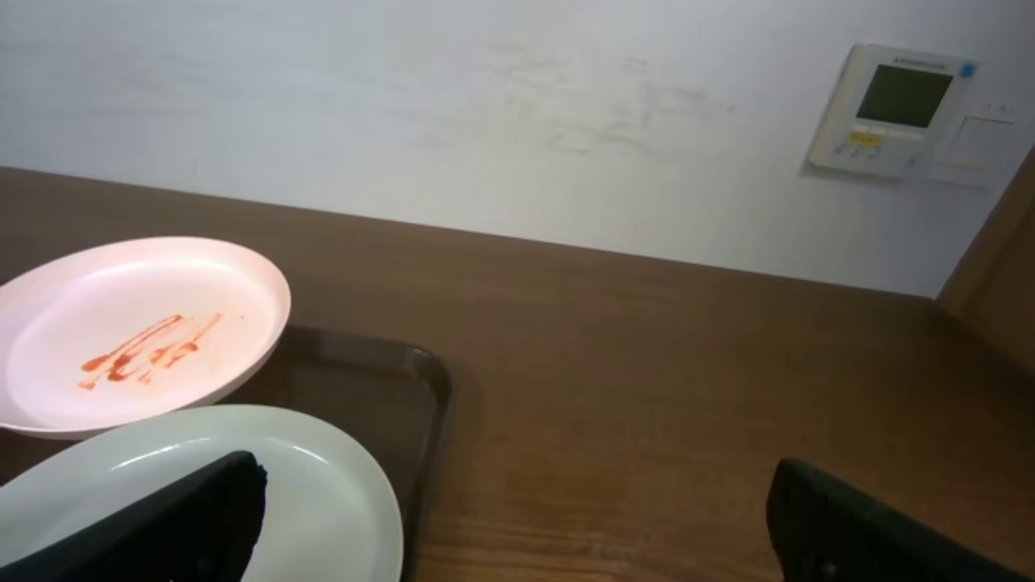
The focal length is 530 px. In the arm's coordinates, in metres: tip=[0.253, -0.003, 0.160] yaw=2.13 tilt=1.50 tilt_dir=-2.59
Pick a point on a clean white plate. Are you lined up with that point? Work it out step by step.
Clean white plate: at (332, 524)
Going straight down, the gripper lands: below the picture
Error right in the picture ~ -0.070 m
Error up in the picture ~ 0.109 m
Picture right, in the arm's axes = (cos(yaw), sin(yaw)) = (cos(2.13), sin(2.13)) = (-0.531, 0.848)
Picture up, in the arm's axes = (-sin(yaw), cos(yaw)) = (-0.848, -0.531)
Move = error right * picture right + error up * picture up = -0.070 * (-0.531, 0.848) + 0.109 * (-0.848, -0.531) = (-0.055, -0.117) m
Goal = tip + move = (0.253, -0.003) + (-0.055, -0.117) = (0.198, -0.120) m
Distance to move = sqrt((-0.055)**2 + (-0.117)**2) = 0.129 m
Lined up (within 0.02 m)? 0.129 >= 0.02, so no
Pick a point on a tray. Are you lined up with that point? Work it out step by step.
Tray: at (364, 382)
Going straight down, the gripper lands: below the picture
Error right in the picture ~ -0.083 m
Error up in the picture ~ 0.225 m
Picture right, in the arm's axes = (cos(yaw), sin(yaw)) = (cos(2.13), sin(2.13)) = (-0.531, 0.848)
Picture up, in the arm's axes = (-sin(yaw), cos(yaw)) = (-0.848, -0.531)
Move = error right * picture right + error up * picture up = -0.083 * (-0.531, 0.848) + 0.225 * (-0.848, -0.531) = (-0.147, -0.190) m
Goal = tip + move = (0.253, -0.003) + (-0.147, -0.190) = (0.106, -0.193) m
Distance to move = sqrt((-0.147)**2 + (-0.190)**2) = 0.240 m
Lined up (within 0.02 m)? 0.240 >= 0.02, so no
